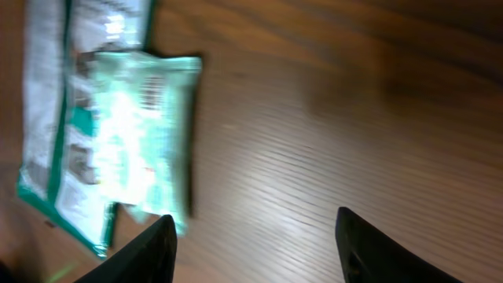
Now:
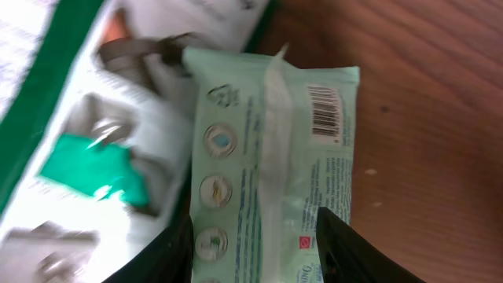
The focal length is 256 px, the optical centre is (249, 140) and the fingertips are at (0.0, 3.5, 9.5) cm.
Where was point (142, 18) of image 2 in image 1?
[85, 40]
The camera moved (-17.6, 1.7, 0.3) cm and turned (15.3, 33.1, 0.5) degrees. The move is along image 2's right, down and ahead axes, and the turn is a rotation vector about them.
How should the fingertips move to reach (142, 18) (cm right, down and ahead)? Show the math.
In image 1: (85, 40)
Lens distortion: small
Corrected for the turn = (85, 40) rotated by (-15.3, -33.1, -0.5) degrees = (-263, 62)
Parallax in x = -263 - 142 = -405 px
Pixels from centre = -263 - 249 = -512 px
Depth = (focal length * move right - pixels from centre * move ahead) / parallax = (256 * (-17.6) - (-512) * 0.3) / (-405) = (-4505.6 - (-153.6)) / (-405) = -4352 / (-405) = 10.7 cm
Right of the camera = (x - centre x) * depth / focal length = (142 - 249) * 10.7 / 256 = -4.5 cm
Down from the camera = (y - centre y) * depth / focal length = (18 - 140) * 10.7 / 256 = -5.1 cm
From the fingertips = (right, down, depth) - fingertips = (-4.5, -5.1, 10.7) - (0.0, 3.5, 9.5) = (-4.5, -8.6, 1.2) cm
Is that point where the fingertips would close? no
